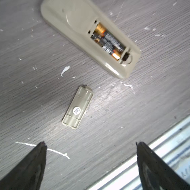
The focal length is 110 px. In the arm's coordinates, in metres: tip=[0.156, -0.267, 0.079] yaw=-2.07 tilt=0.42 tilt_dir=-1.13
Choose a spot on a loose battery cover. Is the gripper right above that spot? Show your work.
Loose battery cover: pixel (77, 107)
Where the gripper would land: (76, 116)
Gap right in the picture ≈ 0.002 m
Gap up in the picture ≈ 0.013 m
Picture right, in the arm's axes = (cos(yaw), sin(yaw)) = (cos(-2.07), sin(-2.07)) = (-0.479, -0.878)
Picture up, in the arm's axes = (-sin(yaw), cos(yaw)) = (0.878, -0.479)
Move = gap right · picture right + gap up · picture up = 0.002 · (-0.479, -0.878) + 0.013 · (0.878, -0.479) = (0.010, -0.008) m
Target = tip + move = (0.156, -0.267) + (0.010, -0.008) = (0.166, -0.275) m
Distance to move = √(0.010² + (-0.008)²) = 0.013 m
Lined up (within 0.02 m)? 0.013 < 0.02, so yes
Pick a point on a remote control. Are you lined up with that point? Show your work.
Remote control: pixel (75, 17)
Where the gripper would land: (76, 116)
Gap right in the picture ≈ -0.003 m
Gap up in the picture ≈ 0.116 m
Picture right, in the arm's axes = (cos(yaw), sin(yaw)) = (cos(-2.07), sin(-2.07)) = (-0.479, -0.878)
Picture up, in the arm's axes = (-sin(yaw), cos(yaw)) = (0.878, -0.479)
Move = gap right · picture right + gap up · picture up = -0.003 · (-0.479, -0.878) + 0.116 · (0.878, -0.479) = (0.103, -0.053) m
Target = tip + move = (0.156, -0.267) + (0.103, -0.053) = (0.259, -0.320) m
Distance to move = √(0.103² + (-0.053)²) = 0.116 m
Lined up (within 0.02 m)? 0.116 ≥ 0.02, so no
